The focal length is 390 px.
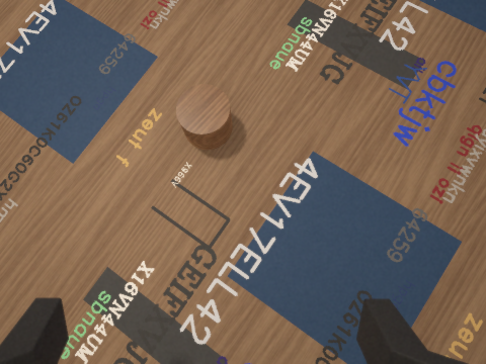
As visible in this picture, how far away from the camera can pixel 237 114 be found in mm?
249

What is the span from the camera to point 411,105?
24.7 centimetres

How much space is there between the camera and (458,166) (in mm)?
237

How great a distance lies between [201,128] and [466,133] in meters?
0.159

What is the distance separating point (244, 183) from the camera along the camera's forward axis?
23.8 centimetres

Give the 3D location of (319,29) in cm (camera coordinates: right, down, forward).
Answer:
(5.1, -10.1, 26.2)

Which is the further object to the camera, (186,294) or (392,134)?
(392,134)

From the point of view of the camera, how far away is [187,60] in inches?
10.23

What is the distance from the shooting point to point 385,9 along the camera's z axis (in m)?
0.264

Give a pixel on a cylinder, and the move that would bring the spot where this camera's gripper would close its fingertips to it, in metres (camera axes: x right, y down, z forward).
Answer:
(205, 116), offset (-0.011, -0.085, 0.086)

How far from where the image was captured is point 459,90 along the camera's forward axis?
249mm

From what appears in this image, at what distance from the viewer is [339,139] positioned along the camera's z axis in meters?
0.243

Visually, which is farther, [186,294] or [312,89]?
[312,89]

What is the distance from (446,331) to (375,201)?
7.8cm

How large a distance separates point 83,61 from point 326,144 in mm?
174

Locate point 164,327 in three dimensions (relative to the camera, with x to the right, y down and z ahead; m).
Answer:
(-0.045, 0.084, 0.219)

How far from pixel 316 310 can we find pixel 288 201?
64 mm
